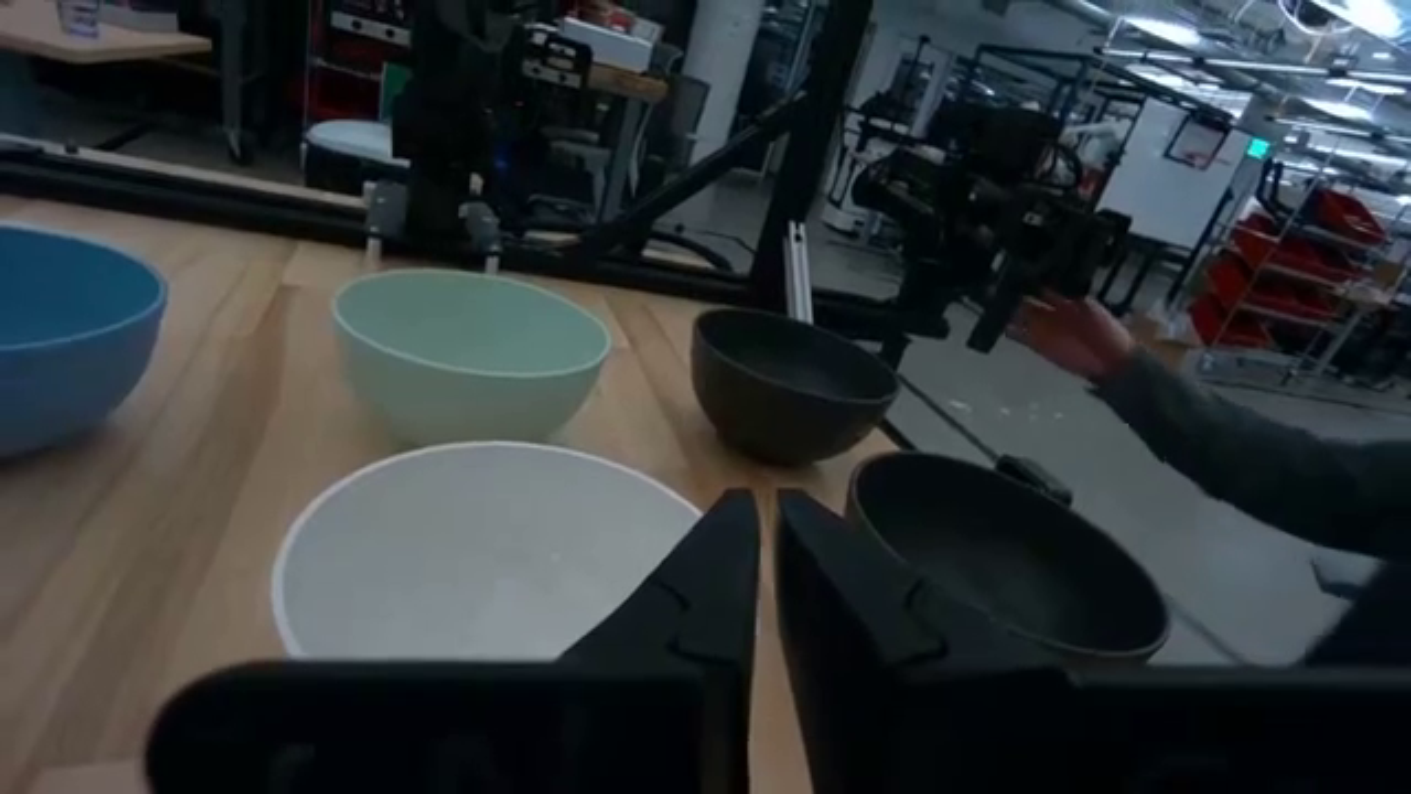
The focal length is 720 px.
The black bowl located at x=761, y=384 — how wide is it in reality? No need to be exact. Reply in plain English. I'd say 13 cm.
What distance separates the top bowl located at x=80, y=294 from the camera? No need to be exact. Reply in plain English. Its depth is about 37 cm.
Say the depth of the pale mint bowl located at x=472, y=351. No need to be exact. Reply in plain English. Maybe 48 cm.
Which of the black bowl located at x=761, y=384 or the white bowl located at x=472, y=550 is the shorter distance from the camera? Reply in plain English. That would be the white bowl.
